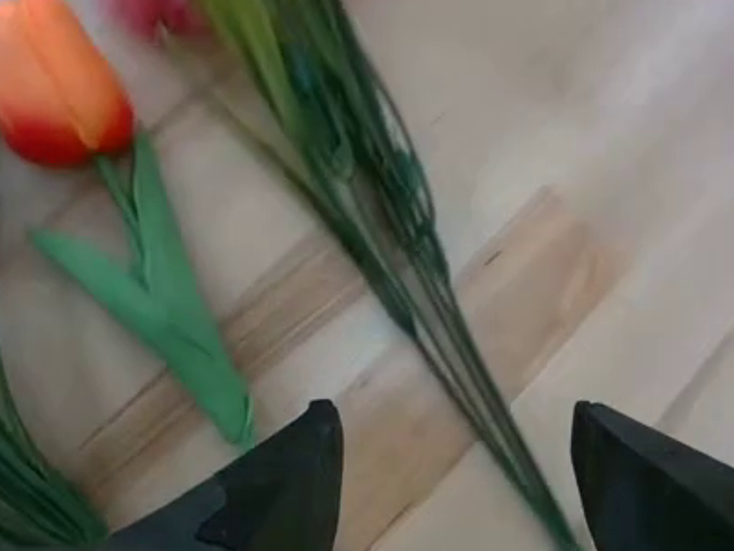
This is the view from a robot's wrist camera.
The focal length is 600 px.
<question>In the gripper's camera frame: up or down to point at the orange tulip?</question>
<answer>That's a move up.</answer>
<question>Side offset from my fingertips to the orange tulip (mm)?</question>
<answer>Close to 103 mm to the left.</answer>
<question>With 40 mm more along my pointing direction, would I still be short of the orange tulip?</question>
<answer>Yes.</answer>
